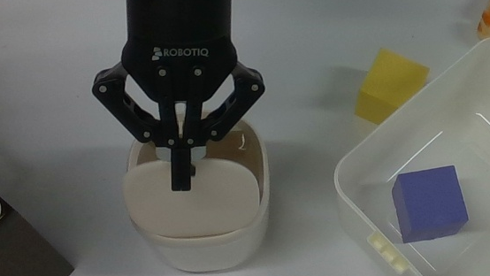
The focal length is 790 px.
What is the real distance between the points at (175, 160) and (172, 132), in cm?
2.4
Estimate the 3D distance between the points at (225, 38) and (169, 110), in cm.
6.7
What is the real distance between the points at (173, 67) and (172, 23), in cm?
4.7
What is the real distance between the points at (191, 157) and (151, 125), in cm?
4.0
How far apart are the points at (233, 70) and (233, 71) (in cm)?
0.1
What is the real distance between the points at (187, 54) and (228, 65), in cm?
3.1
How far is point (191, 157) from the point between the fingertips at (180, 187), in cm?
3.0
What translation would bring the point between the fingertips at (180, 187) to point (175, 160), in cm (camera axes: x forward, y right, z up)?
-2.0, -0.1, 2.2
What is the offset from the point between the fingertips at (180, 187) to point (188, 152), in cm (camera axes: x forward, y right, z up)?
-2.1, 0.9, 2.9
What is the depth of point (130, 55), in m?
0.566
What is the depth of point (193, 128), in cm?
59.2
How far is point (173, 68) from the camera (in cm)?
57.4
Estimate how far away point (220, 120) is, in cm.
59.3
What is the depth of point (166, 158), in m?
0.602
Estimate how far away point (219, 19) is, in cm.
55.3
